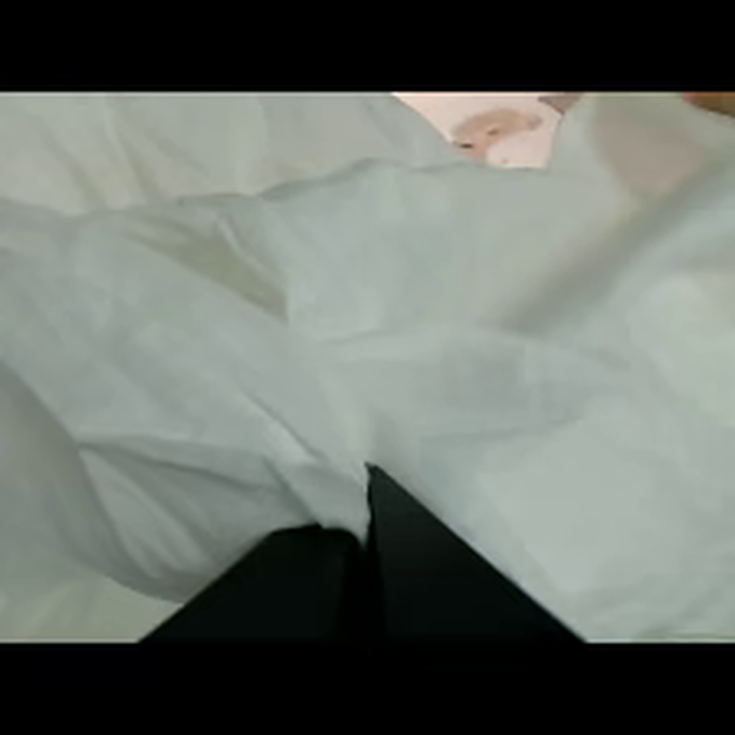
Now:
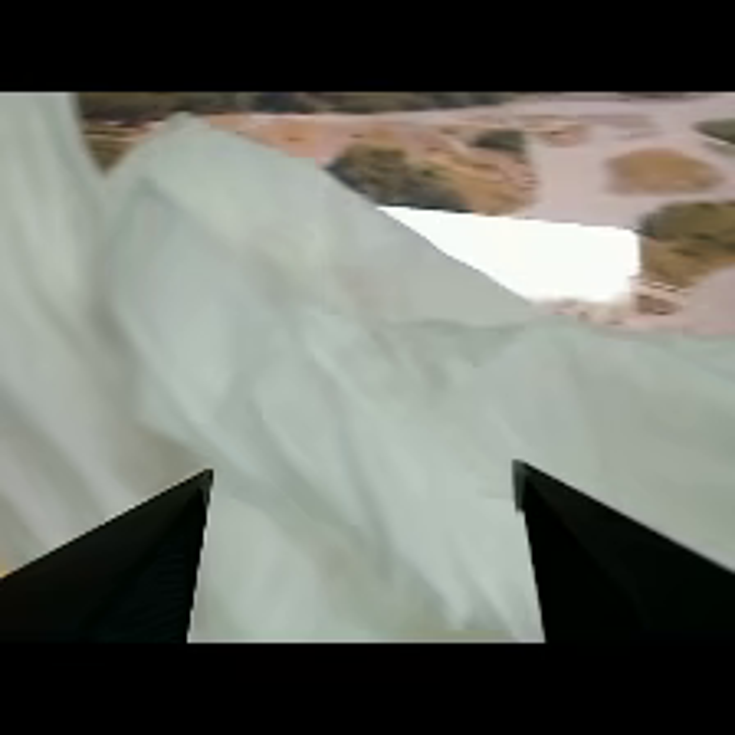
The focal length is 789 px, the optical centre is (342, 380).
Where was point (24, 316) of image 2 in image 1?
out of view
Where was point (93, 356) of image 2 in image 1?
out of view
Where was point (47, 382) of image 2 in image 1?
out of view
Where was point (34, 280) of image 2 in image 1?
out of view
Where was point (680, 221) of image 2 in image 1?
out of view
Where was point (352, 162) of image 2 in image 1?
out of view
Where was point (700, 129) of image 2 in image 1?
out of view
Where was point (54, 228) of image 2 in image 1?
out of view
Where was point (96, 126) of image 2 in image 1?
out of view
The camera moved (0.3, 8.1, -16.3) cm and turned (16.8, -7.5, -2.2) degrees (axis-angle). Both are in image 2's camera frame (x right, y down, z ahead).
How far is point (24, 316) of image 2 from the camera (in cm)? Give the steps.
In image 1: out of view, so can't triangulate
Estimated depth ≈ 42.7 cm
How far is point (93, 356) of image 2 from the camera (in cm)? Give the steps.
In image 1: out of view, so can't triangulate
Estimated depth ≈ 42.7 cm
